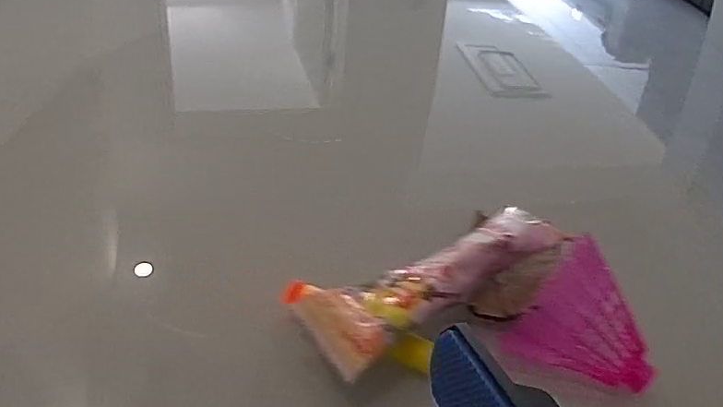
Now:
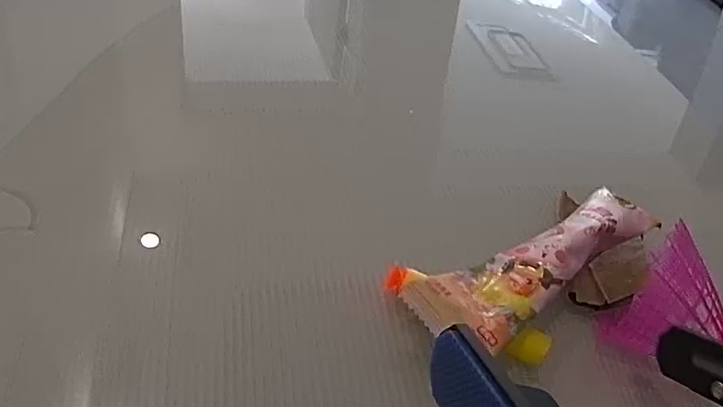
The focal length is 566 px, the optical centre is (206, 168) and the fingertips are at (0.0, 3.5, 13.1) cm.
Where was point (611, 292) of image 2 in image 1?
[515, 304]
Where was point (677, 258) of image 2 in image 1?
[571, 270]
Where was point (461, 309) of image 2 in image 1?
[341, 319]
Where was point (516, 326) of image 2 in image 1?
[395, 336]
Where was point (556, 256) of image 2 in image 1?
[442, 271]
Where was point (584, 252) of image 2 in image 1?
[475, 267]
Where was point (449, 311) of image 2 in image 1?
[331, 321]
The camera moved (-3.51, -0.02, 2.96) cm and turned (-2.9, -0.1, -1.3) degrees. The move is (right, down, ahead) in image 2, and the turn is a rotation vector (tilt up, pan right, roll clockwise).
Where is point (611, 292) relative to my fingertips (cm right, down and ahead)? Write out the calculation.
Match in image 1: (515, 304)
Lens distortion: too large to triangulate
Depth by eye ≈ 18.9 cm
Right of the camera ≈ 17.1 cm
Down from the camera ≈ 5.2 cm
Offset = (right, down, depth) − fingertips = (17.1, 5.2, 18.9) − (0.0, 3.5, 13.1) = (17.1, 1.7, 5.8) cm
Would the fingertips close on that exact spot? no
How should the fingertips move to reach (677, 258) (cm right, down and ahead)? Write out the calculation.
Match in image 1: (571, 270)
Lens distortion: too large to triangulate
Depth by eye ≈ 15.8 cm
Right of the camera ≈ 18.0 cm
Down from the camera ≈ 3.5 cm
Offset = (right, down, depth) − fingertips = (18.0, 3.5, 15.8) − (0.0, 3.5, 13.1) = (18.0, 0.0, 2.7) cm
Would the fingertips close on that exact spot? no
